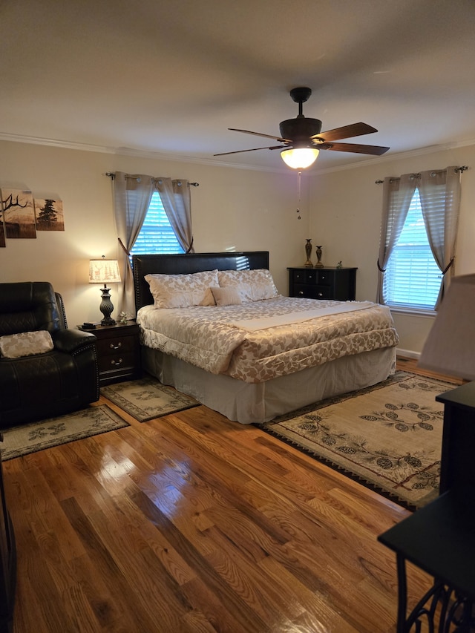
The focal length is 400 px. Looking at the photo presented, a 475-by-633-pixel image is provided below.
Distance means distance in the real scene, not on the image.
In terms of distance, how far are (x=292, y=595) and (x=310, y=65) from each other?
9.28 ft

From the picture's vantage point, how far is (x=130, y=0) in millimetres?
1791

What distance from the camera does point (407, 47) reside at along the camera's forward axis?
227 centimetres

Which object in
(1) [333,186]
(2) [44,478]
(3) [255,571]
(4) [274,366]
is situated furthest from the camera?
(1) [333,186]

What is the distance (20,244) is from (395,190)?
435cm

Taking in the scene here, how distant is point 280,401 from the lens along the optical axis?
3.34 meters

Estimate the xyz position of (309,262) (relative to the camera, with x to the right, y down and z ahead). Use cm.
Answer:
(110, -82, 606)

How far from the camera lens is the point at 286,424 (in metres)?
3.24

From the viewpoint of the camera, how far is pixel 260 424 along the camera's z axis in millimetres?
3242

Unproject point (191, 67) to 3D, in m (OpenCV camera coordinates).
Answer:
(-0.29, -1.54, 2.47)

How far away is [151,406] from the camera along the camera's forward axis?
3637 mm

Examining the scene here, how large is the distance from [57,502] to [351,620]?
1.66 metres

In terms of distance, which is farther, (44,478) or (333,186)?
(333,186)

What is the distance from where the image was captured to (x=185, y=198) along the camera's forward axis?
490 centimetres

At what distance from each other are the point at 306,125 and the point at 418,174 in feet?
8.11

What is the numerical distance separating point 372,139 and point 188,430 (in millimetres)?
3440

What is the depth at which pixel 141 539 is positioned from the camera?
6.53 ft

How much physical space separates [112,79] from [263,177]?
10.8 ft

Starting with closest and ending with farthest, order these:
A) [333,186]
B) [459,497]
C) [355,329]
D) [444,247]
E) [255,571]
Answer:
[459,497], [255,571], [355,329], [444,247], [333,186]

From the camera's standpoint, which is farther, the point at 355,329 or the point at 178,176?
the point at 178,176

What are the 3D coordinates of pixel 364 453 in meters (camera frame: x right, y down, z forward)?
(0.88, 0.94, 2.76)

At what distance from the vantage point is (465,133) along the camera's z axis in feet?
13.4

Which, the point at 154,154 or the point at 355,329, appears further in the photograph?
the point at 154,154
